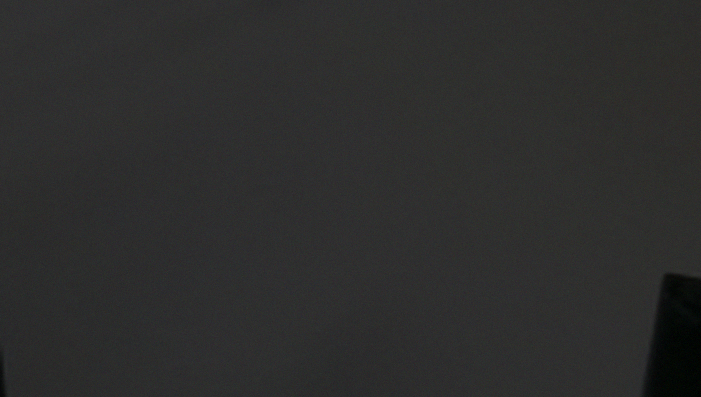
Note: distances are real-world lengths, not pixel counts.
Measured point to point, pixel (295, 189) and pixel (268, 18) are 0.069 metres apart.
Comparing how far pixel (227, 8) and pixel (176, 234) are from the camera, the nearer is pixel (176, 234).
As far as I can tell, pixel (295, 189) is 0.185 metres from the camera.
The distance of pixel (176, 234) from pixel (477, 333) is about 0.072 metres.
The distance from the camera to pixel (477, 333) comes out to 0.169 metres.
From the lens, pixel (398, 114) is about 0.212 metres away.
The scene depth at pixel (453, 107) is 0.219 metres.
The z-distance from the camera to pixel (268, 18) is 0.229 metres.
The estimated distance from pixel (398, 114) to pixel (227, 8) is 0.063 metres.
